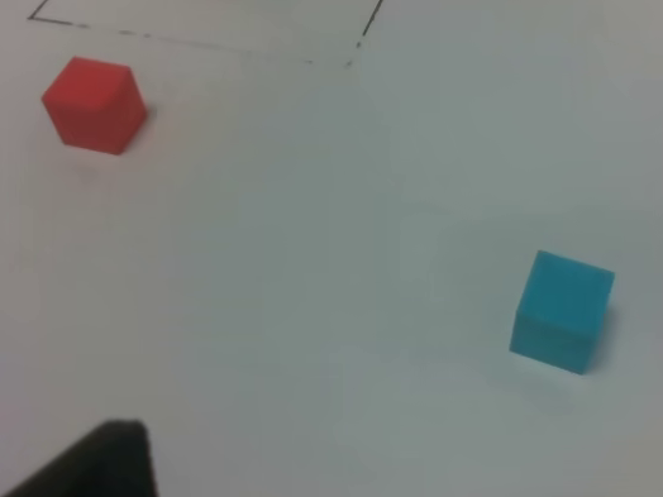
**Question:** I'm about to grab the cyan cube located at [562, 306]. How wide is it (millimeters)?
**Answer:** 42 millimeters

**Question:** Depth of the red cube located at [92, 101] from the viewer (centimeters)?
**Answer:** 50.9 centimeters

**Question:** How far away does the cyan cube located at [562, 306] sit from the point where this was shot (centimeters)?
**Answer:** 40.0 centimeters

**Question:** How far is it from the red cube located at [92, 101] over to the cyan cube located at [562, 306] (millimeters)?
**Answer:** 331 millimeters

